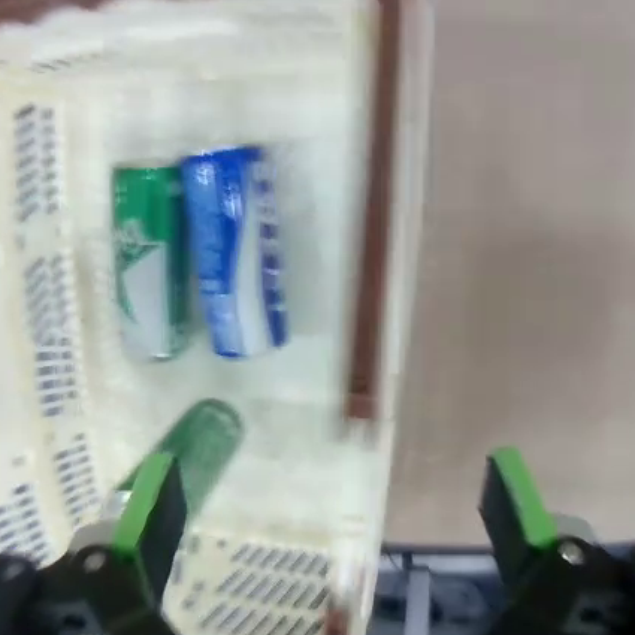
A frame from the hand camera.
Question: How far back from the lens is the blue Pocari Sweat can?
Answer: 30.4 cm

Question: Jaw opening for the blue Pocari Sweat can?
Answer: 5.1 cm

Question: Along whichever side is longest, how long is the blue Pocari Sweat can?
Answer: 12.5 cm

